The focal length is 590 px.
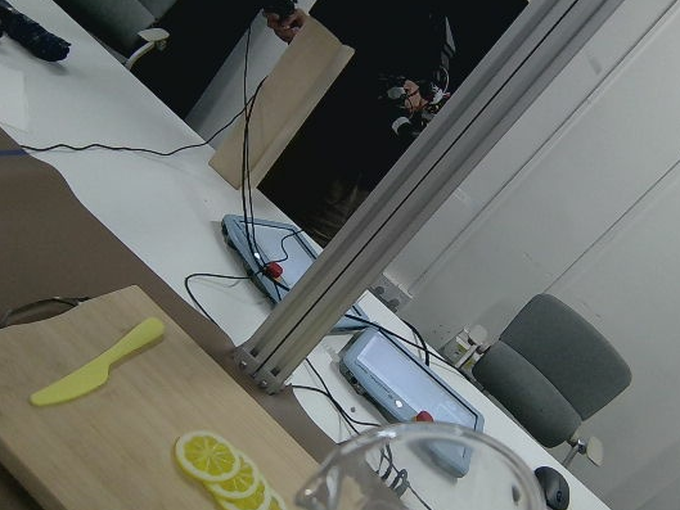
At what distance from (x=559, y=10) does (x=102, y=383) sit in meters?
0.513

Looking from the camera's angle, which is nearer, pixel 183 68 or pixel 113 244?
pixel 113 244

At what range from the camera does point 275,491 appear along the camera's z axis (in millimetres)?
554

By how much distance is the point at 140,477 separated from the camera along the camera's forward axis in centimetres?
47.8

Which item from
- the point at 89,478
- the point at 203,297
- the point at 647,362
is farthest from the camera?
the point at 647,362

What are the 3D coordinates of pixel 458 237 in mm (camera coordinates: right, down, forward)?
(506, -77, 2523)

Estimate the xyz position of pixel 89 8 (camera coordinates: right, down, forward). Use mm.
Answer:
(-986, -973, 2397)

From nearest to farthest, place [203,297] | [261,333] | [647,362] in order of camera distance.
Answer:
[261,333], [203,297], [647,362]

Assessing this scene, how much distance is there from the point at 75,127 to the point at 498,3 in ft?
3.575

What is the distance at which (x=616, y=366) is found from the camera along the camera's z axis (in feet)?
6.552

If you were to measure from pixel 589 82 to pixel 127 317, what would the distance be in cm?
213.2

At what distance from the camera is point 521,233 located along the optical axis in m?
2.439

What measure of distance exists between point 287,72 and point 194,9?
1462mm

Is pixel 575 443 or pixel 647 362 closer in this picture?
pixel 575 443

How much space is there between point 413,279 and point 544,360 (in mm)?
719

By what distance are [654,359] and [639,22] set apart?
1.323 metres

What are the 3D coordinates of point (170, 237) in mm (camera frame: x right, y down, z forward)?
(-285, -30, 1018)

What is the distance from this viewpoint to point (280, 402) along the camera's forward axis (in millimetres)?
675

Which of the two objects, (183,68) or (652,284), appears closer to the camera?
(652,284)

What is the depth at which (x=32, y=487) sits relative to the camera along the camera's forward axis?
427 millimetres

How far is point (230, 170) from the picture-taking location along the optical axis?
1.337 m

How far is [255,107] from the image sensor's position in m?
1.295

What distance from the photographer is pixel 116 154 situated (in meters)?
1.118
